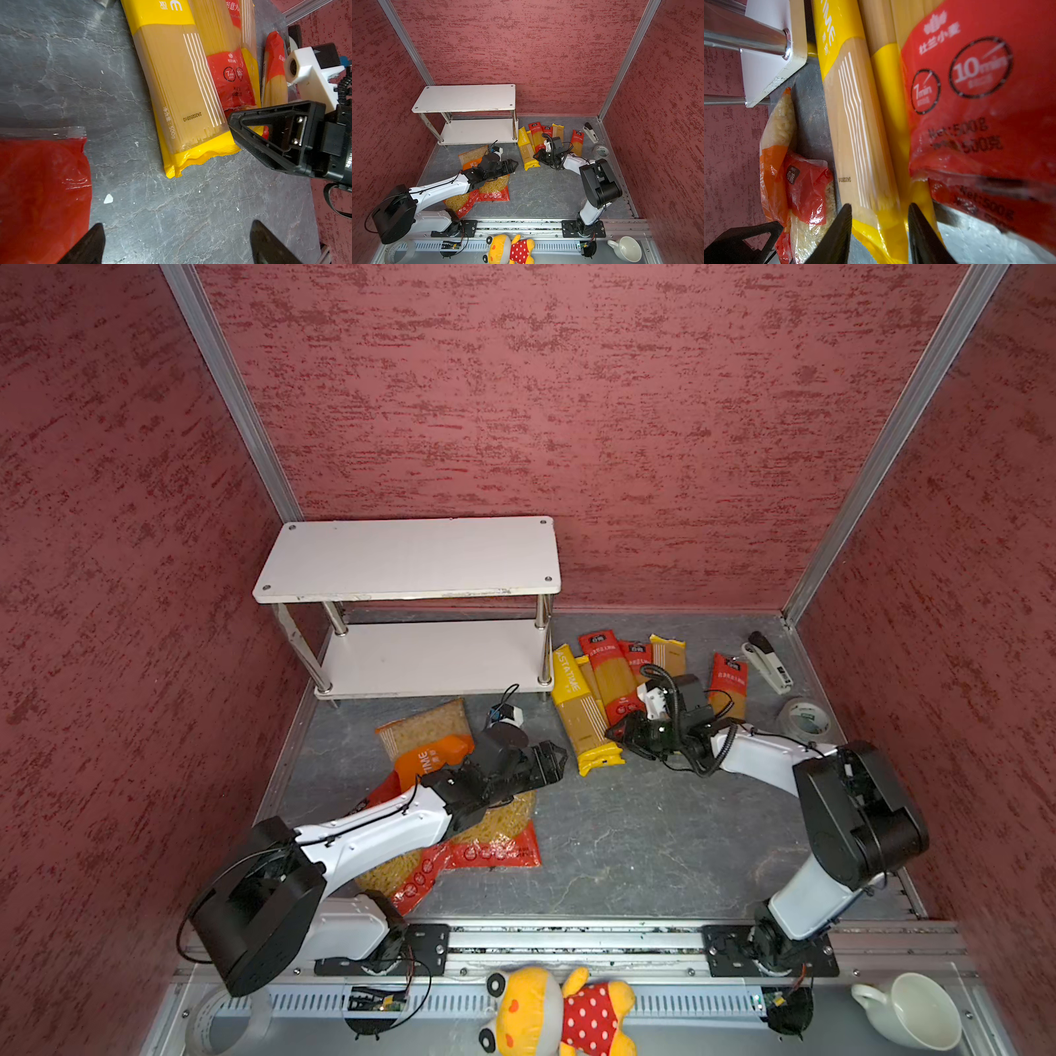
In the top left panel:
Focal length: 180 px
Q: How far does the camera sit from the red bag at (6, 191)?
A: 4.0 in
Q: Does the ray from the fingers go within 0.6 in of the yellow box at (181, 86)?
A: No
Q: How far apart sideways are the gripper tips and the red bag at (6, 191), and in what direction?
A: Left by 3.8 in
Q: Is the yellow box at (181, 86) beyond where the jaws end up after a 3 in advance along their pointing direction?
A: Yes
